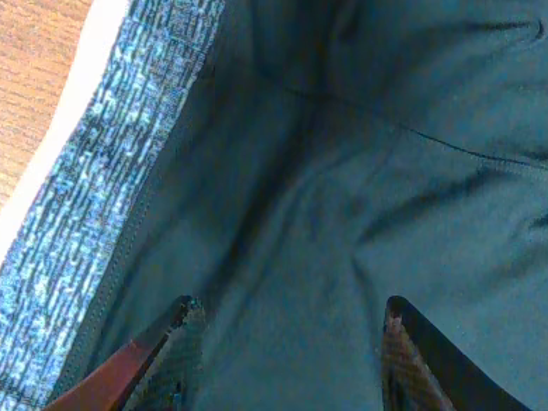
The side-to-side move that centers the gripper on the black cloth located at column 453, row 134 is 3.0 inches to the right.
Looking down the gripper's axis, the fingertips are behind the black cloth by 4.9 inches.
